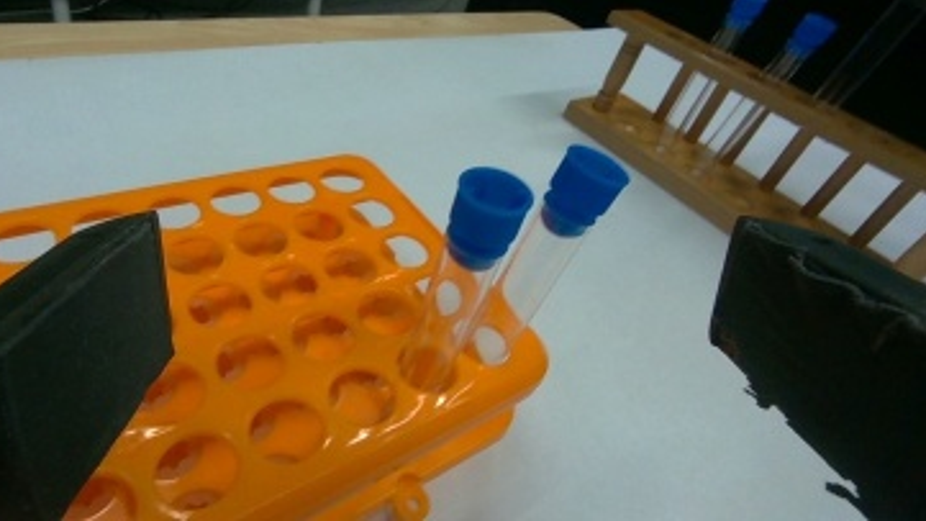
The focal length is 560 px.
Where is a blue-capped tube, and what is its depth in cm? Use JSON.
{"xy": [493, 198], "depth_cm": 12.2}
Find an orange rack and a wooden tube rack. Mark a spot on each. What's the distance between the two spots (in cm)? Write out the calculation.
Orange rack: pixel (283, 429), depth ≈ 14.3 cm
Wooden tube rack: pixel (722, 193), depth ≈ 36.1 cm
Offset across the image ≈ 25.4 cm
Depth offset = 36.1 - 14.3 = 21.8 cm
Distance = √(offset across the image² + depth offset²) = √(25.4² + 21.8²) = 33.5 cm
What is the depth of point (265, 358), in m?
0.159
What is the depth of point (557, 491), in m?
0.194
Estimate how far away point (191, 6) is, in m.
1.926
